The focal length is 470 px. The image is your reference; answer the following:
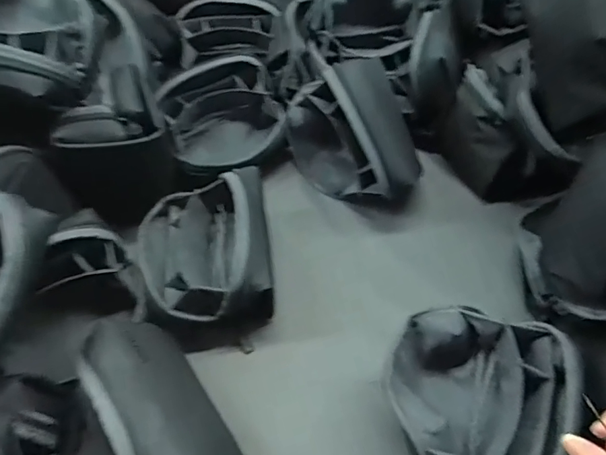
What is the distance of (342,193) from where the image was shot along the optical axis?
24.57 inches

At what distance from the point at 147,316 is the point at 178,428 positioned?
15.3 cm

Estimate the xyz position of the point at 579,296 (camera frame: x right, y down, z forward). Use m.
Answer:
(0.241, 0.060, 0.411)

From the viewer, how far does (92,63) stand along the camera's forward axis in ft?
1.68

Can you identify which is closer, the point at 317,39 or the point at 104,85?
the point at 104,85

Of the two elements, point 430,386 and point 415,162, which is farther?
point 415,162

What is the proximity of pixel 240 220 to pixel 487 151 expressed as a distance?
1.073ft

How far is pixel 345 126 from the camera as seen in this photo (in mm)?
552

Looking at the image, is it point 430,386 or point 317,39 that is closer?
point 430,386

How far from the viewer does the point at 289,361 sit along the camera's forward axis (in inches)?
20.49

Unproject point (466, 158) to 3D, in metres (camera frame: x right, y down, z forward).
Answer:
(0.215, -0.091, 0.620)

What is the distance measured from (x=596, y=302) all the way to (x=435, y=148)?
0.33 metres

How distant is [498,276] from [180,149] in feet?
1.42

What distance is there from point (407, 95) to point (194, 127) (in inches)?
11.97

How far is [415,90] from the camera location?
62.4 cm

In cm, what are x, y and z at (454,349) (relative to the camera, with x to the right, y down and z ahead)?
(14.5, 11.6, 44.8)

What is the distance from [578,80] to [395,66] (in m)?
0.29

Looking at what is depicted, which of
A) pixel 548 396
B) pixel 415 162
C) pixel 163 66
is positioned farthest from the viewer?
pixel 163 66

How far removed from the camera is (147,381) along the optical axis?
0.39 meters

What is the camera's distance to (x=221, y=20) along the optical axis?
0.76 metres

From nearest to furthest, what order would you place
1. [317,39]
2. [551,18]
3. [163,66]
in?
[551,18] < [317,39] < [163,66]

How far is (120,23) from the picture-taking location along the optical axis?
64.8 centimetres

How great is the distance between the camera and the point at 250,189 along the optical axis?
0.53 meters
